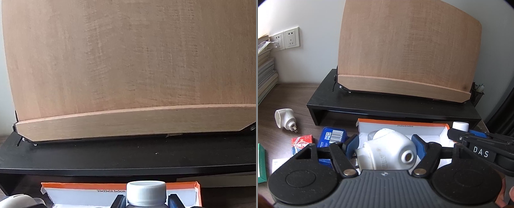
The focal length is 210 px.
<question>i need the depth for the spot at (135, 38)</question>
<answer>About 27.0 centimetres</answer>
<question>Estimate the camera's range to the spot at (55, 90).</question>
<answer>About 31.2 centimetres</answer>
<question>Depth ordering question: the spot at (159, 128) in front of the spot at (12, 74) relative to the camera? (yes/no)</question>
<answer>Yes</answer>
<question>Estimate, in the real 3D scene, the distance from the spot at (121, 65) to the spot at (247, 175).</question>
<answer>About 23.0 centimetres</answer>
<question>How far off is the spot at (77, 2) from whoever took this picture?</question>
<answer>About 27.3 centimetres</answer>
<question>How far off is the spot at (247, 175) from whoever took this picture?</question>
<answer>About 24.7 centimetres</answer>
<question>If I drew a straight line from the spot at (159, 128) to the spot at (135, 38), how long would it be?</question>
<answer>About 12.4 centimetres</answer>
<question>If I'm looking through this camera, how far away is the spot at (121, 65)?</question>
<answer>About 28.2 centimetres</answer>
